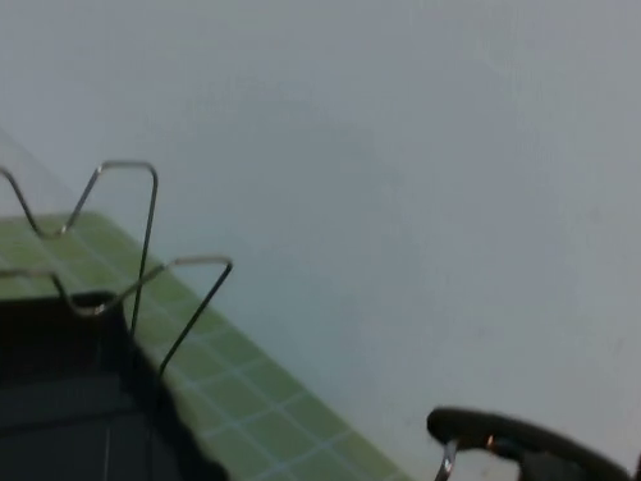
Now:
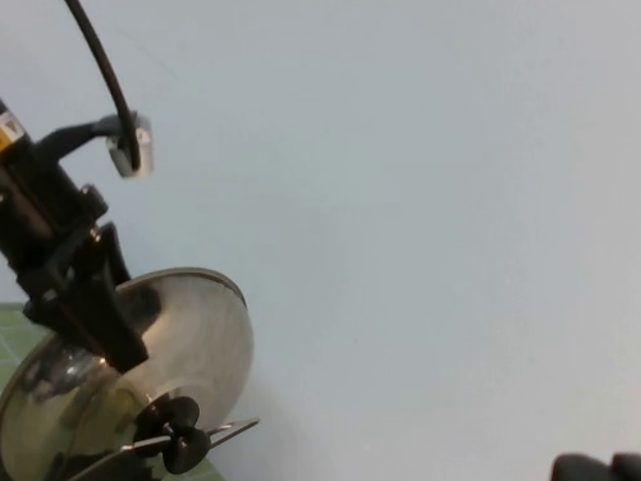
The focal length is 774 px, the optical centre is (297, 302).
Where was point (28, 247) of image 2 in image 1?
moved
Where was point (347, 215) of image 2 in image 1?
out of view
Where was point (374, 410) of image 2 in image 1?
[444, 225]
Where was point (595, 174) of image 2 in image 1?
out of view
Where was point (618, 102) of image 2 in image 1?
out of view
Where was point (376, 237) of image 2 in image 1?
out of view
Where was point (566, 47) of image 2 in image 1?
out of view
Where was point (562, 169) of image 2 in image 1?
out of view
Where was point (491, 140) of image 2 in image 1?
out of view
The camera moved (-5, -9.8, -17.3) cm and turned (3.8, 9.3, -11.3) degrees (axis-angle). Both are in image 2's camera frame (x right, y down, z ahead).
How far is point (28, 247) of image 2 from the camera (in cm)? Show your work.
Same point in image 1: it moved, so can't triangulate
Depth by eye ≈ 43.0 cm
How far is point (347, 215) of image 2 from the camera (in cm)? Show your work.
Same point in image 1: out of view, so can't triangulate
Depth by eye ≈ 67.7 cm
